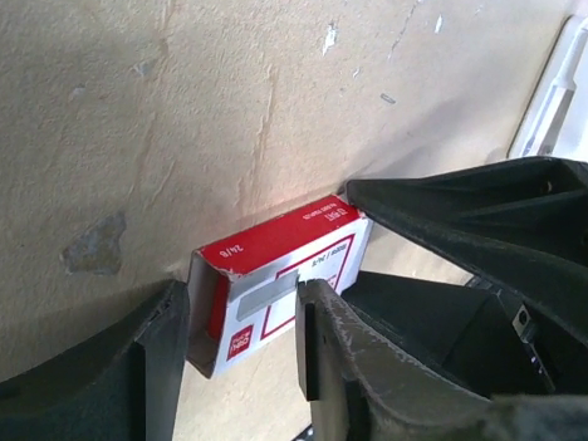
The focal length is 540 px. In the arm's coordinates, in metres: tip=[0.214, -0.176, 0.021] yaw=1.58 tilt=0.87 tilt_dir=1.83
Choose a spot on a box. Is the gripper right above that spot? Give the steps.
Box: at (251, 266)
Going straight down, the gripper lands at: (243, 287)
Gap right in the image ≈ 0.005 m
Gap up in the image ≈ 0.003 m
Image right, in the arm's axes = (cos(yaw), sin(yaw)) = (cos(1.58), sin(1.58)) = (-0.009, 1.000)
Image up, in the arm's axes = (-sin(yaw), cos(yaw)) = (-1.000, -0.009)
Move = gap right * image right + gap up * image up = 0.005 * (-0.009, 1.000) + 0.003 * (-1.000, -0.009) = (-0.003, 0.005) m
Target = tip + move = (0.214, -0.176) + (-0.003, 0.005) = (0.211, -0.171) m
Distance to move = sqrt((-0.003)^2 + 0.005^2) = 0.006 m
Lined up (within 0.02 m)? 0.006 < 0.02, so yes
